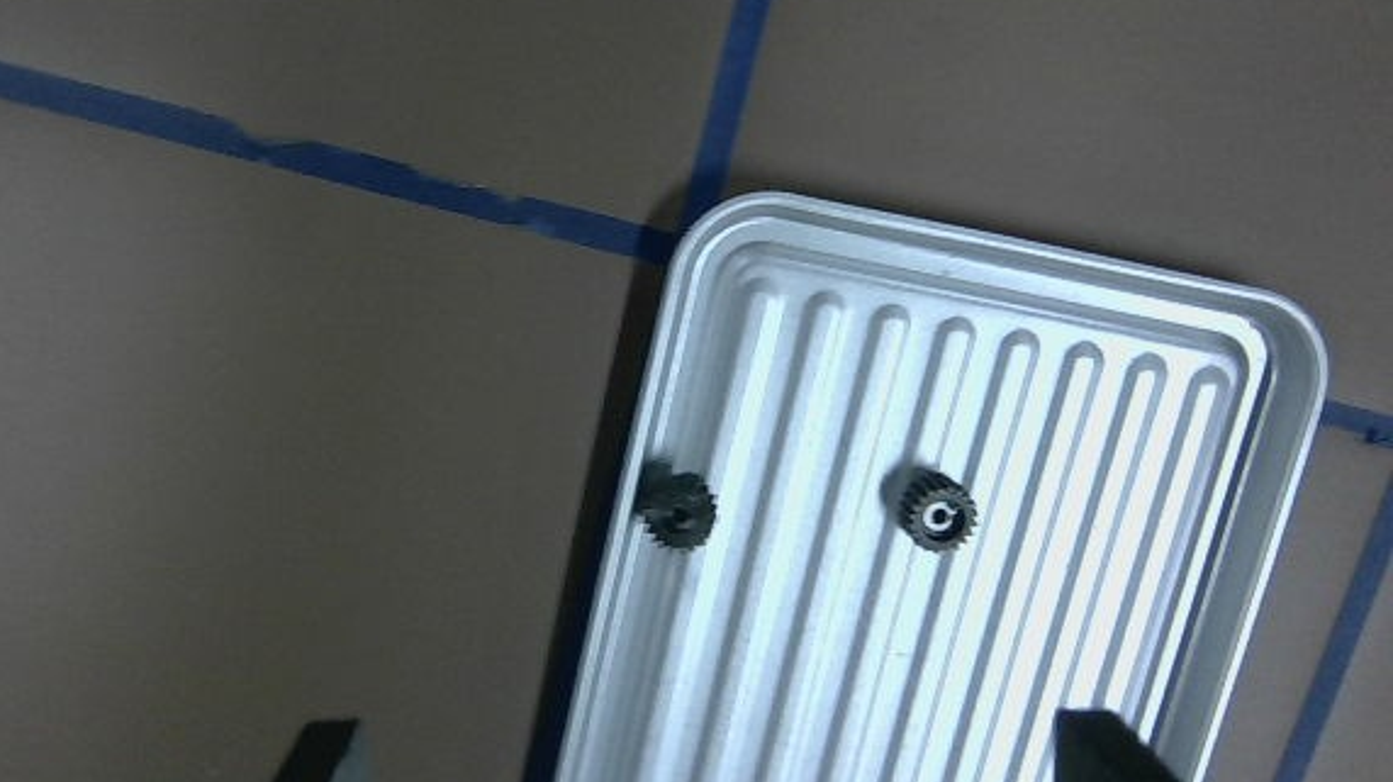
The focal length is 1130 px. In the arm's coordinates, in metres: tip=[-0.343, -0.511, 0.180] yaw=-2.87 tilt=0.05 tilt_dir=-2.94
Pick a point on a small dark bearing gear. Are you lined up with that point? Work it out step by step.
Small dark bearing gear: pixel (675, 503)
Spot straight below the gripper: (629, 463)
Error right in the picture ~ 0.013 m
Error up in the picture ~ -0.011 m
Picture right, in the arm's axes = (cos(yaw), sin(yaw)) = (cos(-2.87), sin(-2.87)) = (-0.963, -0.268)
Picture up, in the arm's axes = (-sin(yaw), cos(yaw)) = (0.268, -0.963)
Move = error right * picture right + error up * picture up = 0.013 * (-0.963, -0.268) + (-0.011) * (0.268, -0.963) = (-0.015, 0.007) m
Goal = tip + move = (-0.343, -0.511) + (-0.015, 0.007) = (-0.358, -0.504) m
Distance to move = sqrt((-0.015)**2 + 0.007**2) = 0.017 m
Lined up (within 0.02 m)? 0.017 < 0.02, so yes
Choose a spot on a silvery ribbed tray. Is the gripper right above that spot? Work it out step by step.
Silvery ribbed tray: pixel (812, 729)
Spot straight below the gripper: (629, 463)
Error right in the picture ~ 0.057 m
Error up in the picture ~ -0.091 m
Picture right, in the arm's axes = (cos(yaw), sin(yaw)) = (cos(-2.87), sin(-2.87)) = (-0.963, -0.268)
Picture up, in the arm's axes = (-sin(yaw), cos(yaw)) = (0.268, -0.963)
Move = error right * picture right + error up * picture up = 0.057 * (-0.963, -0.268) + (-0.091) * (0.268, -0.963) = (-0.079, 0.072) m
Goal = tip + move = (-0.343, -0.511) + (-0.079, 0.072) = (-0.422, -0.439) m
Distance to move = sqrt((-0.079)**2 + 0.072**2) = 0.107 m
Lined up (within 0.02 m)? 0.107 >= 0.02, so no
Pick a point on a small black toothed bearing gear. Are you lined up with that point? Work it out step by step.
Small black toothed bearing gear: pixel (936, 505)
Spot straight below the gripper: (629, 463)
Error right in the picture ~ 0.091 m
Error up in the picture ~ -0.016 m
Picture right, in the arm's axes = (cos(yaw), sin(yaw)) = (cos(-2.87), sin(-2.87)) = (-0.963, -0.268)
Picture up, in the arm's axes = (-sin(yaw), cos(yaw)) = (0.268, -0.963)
Move = error right * picture right + error up * picture up = 0.091 * (-0.963, -0.268) + (-0.016) * (0.268, -0.963) = (-0.092, -0.009) m
Goal = tip + move = (-0.343, -0.511) + (-0.092, -0.009) = (-0.435, -0.520) m
Distance to move = sqrt((-0.092)**2 + (-0.009)**2) = 0.092 m
Lined up (within 0.02 m)? 0.092 >= 0.02, so no
